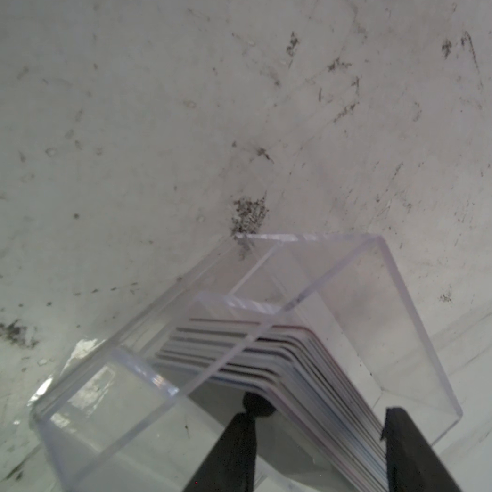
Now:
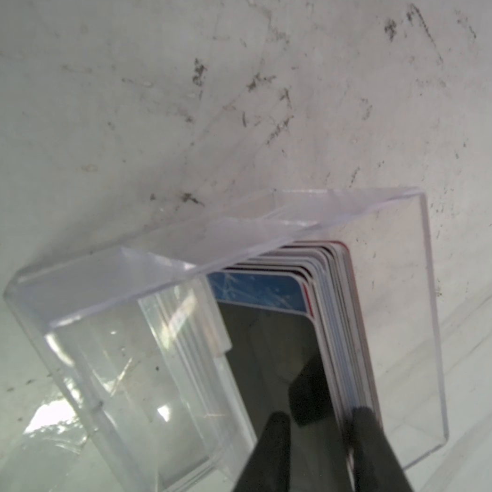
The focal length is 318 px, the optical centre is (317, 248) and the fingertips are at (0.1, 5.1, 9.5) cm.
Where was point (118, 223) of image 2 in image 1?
[203, 161]
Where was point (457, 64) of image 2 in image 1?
out of view
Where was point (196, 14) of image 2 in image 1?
out of view
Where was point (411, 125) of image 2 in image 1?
[450, 136]
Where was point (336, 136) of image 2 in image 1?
[389, 130]
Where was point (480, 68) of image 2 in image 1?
out of view
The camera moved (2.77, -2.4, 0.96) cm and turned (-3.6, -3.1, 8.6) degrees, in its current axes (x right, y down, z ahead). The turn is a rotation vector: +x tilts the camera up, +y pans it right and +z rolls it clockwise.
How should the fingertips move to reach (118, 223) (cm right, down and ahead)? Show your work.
Same point in image 1: (203, 161)
Lens distortion: small
Corrected for the turn = (203, 161) rotated by (3.6, 3.1, -8.6) degrees = (207, 158)
Shift in x = 207 − 118 = 89 px
Pixels from centre = 207 − 317 = -110 px
Depth = (focal length × move right − pixels from centre × move ahead) ÷ shift = (318 × 2.77 − (-110) × 0.96) ÷ 89 = (880.86 − (-105.6)) ÷ 89 = 986.46 ÷ 89 = 11.1 cm
Right of the camera = (x − centre x) × depth ÷ focal length = (118 − 317) × 11.1 ÷ 318 = -6.9 cm
Down from the camera = (y − centre y) × depth ÷ focal length = (223 − 248) × 11.1 ÷ 318 = -0.9 cm
Offset = (right, down, depth) − fingertips = (-6.9, -0.9, 11.1) − (0.1, 5.1, 9.5) = (-7.0, -6.0, 1.6) cm
Between the fingers? no
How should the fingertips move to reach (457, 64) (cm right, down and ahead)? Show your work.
Same point in image 1: out of view, so can't triangulate
Estimated depth ≈ 18.1 cm
Right of the camera ≈ 8.0 cm
Down from the camera ≈ -9.7 cm
Offset = (right, down, depth) − fingertips = (8.0, -9.7, 18.1) − (0.1, 5.1, 9.5) = (7.9, -14.8, 8.6) cm
Between the fingers? no
